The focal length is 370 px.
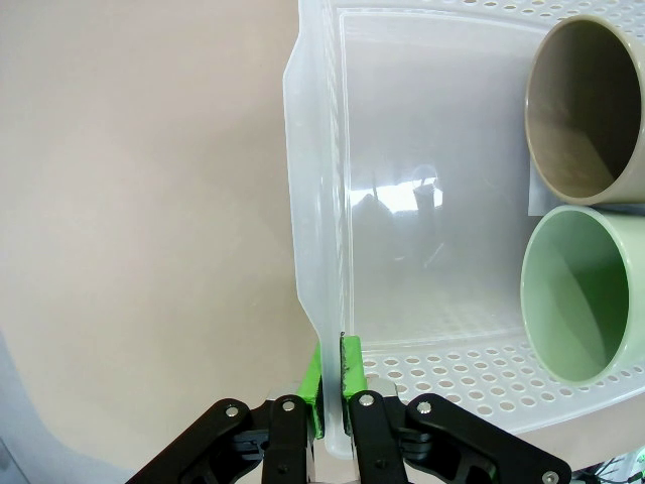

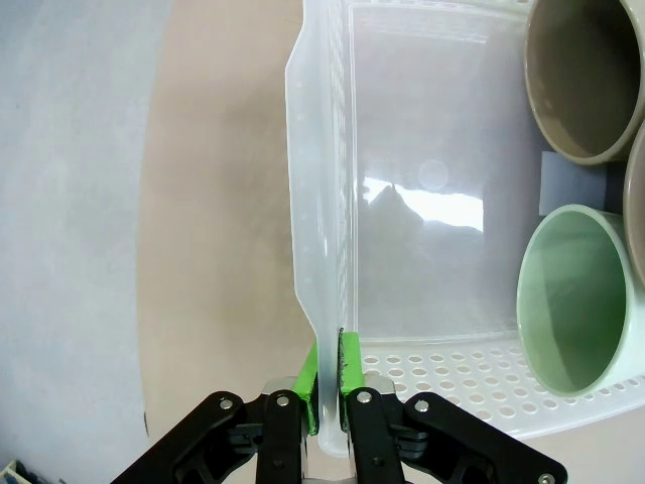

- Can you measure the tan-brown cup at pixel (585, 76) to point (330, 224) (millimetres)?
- 180 mm
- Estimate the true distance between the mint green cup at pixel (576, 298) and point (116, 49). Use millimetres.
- 891 mm
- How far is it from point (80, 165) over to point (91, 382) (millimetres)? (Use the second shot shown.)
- 560 mm
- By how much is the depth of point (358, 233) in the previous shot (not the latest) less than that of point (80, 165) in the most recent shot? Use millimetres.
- 478 mm
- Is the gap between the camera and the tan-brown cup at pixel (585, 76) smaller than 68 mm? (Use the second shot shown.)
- nope
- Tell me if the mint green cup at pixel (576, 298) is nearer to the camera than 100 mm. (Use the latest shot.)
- nope
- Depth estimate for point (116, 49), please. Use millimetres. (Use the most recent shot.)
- 644 mm
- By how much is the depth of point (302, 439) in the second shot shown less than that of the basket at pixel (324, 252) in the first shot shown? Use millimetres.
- 21 mm
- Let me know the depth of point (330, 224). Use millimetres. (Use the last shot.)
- 111 mm
